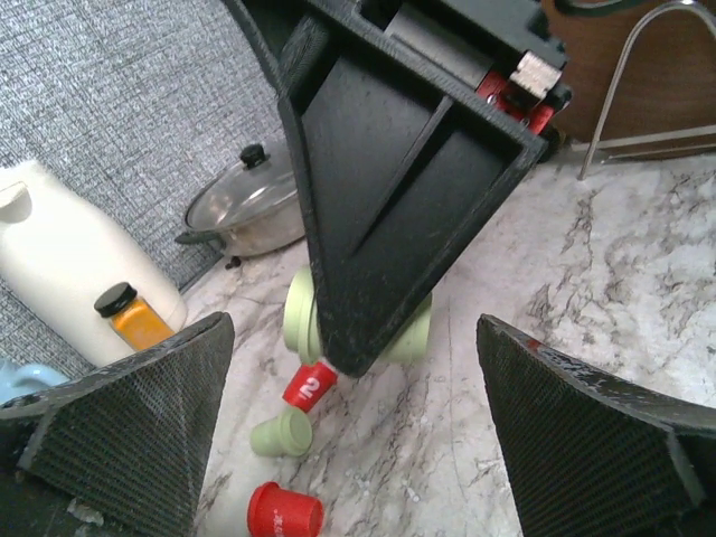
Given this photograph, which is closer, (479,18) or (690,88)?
(479,18)

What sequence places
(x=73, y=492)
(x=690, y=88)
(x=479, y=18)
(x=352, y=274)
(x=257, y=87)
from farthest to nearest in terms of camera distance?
1. (x=257, y=87)
2. (x=690, y=88)
3. (x=352, y=274)
4. (x=479, y=18)
5. (x=73, y=492)

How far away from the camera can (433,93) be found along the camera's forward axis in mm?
106

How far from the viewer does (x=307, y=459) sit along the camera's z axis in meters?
0.335

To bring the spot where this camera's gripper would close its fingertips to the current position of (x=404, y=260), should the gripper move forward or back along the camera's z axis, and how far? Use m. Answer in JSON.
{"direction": "back", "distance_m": 0.033}

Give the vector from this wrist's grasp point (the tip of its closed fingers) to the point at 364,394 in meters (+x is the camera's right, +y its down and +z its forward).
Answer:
(0.012, 0.084, 0.211)

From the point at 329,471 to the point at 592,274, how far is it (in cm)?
26.2

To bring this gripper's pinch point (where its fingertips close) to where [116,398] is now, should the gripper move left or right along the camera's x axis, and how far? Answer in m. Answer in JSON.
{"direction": "left", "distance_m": 0.038}

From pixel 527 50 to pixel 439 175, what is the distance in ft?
0.110

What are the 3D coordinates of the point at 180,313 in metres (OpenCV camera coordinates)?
(-0.230, 0.057, 0.566)

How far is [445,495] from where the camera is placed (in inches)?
10.73

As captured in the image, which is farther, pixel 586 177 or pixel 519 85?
pixel 586 177

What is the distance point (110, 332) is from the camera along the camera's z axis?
1.614 ft

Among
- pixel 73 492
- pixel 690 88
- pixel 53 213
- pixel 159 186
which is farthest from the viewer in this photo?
pixel 159 186

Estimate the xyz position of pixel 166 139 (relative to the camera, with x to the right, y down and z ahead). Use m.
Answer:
(-0.298, -0.203, 0.676)

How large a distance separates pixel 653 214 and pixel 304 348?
383 millimetres

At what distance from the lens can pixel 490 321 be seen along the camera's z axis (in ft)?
0.442

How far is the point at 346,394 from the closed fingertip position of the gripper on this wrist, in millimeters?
235

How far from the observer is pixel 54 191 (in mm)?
462

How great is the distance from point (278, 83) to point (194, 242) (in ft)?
1.659

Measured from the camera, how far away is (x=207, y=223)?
661 millimetres

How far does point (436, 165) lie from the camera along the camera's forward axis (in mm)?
110

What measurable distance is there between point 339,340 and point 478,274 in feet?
1.042

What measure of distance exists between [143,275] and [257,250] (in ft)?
0.478

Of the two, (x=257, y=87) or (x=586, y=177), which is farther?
(x=257, y=87)

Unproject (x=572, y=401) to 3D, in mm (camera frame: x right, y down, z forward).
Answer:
(41, 25, 82)

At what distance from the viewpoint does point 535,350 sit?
0.107 metres
